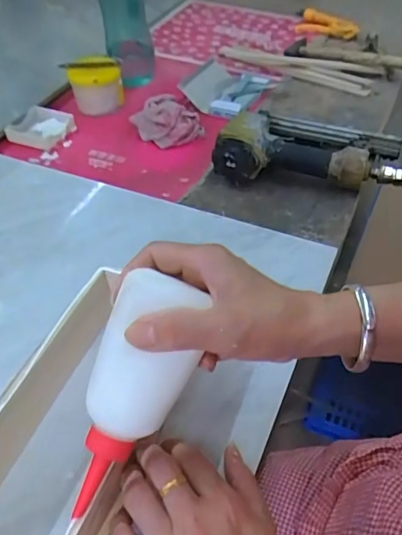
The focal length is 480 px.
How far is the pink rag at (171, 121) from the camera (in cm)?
71.7
